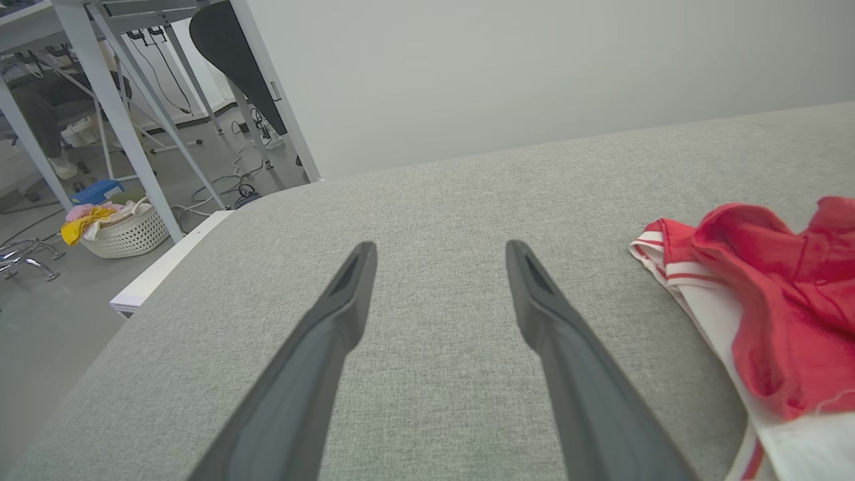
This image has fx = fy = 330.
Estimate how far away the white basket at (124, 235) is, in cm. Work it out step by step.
Real span ≈ 13.4 cm
Endpoints: (116, 222), (137, 255)
Span in the image = √((137 − 116)² + (255 − 222)²) = 39 px
Depth = focal length × real span ÷ span in the image = 330 × 13.4 ÷ 39 = 113.4 cm
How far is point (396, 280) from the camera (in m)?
0.26
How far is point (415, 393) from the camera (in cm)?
18.5
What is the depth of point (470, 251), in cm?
26.3
